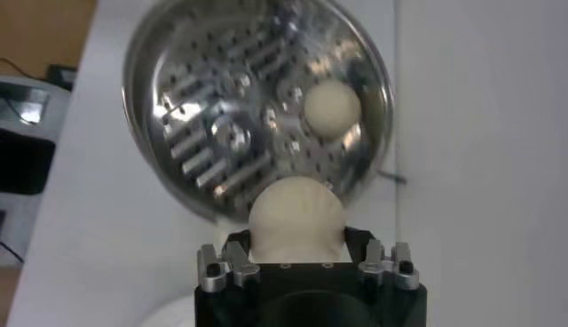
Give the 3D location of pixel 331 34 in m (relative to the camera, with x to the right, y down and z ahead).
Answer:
(0.061, -0.180, 0.390)

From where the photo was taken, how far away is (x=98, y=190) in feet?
1.493

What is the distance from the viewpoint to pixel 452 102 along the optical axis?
0.490m

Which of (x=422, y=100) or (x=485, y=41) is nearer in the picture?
(x=485, y=41)

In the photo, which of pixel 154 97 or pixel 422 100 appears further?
pixel 422 100

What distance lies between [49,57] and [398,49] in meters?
1.312

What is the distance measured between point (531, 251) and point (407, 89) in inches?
14.97

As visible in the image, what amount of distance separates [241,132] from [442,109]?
362 millimetres

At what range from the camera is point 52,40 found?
1.171m

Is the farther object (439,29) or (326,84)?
(439,29)

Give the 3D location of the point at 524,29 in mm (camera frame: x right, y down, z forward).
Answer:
(318, -185, 386)

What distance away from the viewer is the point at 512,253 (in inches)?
13.95

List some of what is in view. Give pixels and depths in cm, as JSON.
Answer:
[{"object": "perforated tray", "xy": [222, 133], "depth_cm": 36.9}]

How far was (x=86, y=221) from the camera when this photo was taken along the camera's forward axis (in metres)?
0.442

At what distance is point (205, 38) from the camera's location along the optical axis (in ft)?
1.268

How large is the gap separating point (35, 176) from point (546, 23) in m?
1.182

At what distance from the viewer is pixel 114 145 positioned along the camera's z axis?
475 mm

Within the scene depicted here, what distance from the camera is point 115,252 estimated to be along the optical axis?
1.449ft
